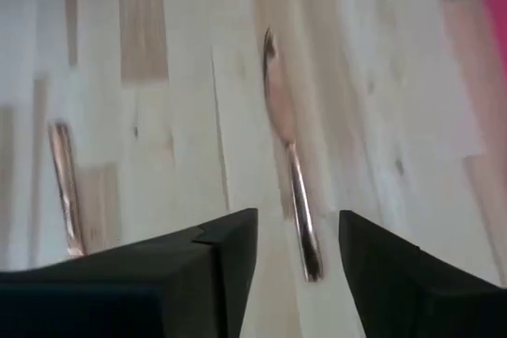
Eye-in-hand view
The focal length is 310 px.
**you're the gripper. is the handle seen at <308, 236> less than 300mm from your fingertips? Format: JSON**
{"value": true}

